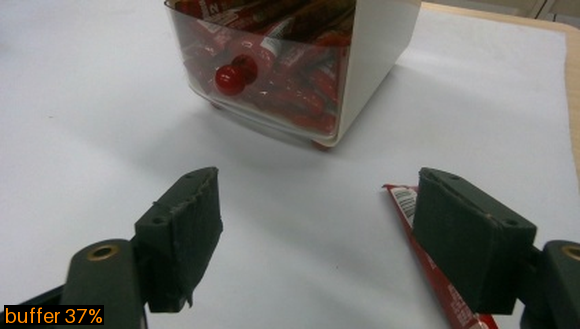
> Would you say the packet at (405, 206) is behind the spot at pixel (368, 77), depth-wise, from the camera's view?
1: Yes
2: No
2
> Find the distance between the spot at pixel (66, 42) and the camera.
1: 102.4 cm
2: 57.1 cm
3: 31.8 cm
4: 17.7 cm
3
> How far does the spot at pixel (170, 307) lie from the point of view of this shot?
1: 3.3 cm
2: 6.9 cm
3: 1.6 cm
2
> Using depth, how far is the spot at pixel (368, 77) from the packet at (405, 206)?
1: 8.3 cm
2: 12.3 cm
1
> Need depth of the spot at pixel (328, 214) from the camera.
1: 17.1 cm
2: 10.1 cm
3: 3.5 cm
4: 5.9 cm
1
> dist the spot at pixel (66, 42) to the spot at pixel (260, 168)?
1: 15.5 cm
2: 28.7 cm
2
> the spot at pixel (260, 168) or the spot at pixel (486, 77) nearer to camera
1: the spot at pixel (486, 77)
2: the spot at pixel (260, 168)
2
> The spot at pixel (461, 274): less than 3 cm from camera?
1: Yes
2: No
2
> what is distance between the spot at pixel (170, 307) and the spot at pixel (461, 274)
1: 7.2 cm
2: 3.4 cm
1
